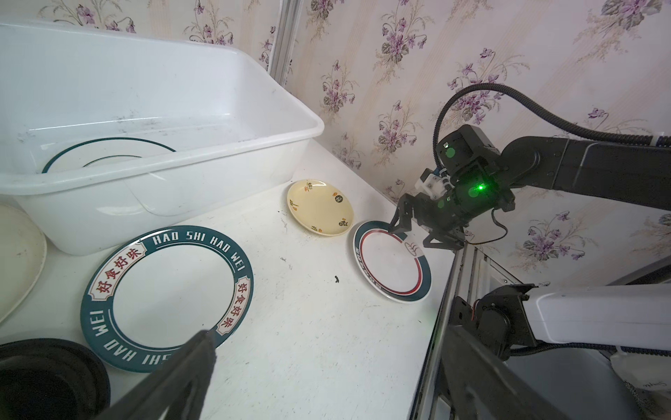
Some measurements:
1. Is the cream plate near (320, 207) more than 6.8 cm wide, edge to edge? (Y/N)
Y
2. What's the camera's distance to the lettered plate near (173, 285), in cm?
around 31.0 cm
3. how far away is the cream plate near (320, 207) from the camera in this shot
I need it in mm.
around 521 mm
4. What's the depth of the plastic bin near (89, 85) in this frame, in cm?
around 39.9 cm
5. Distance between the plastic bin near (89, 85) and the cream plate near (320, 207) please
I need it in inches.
around 17.7 in
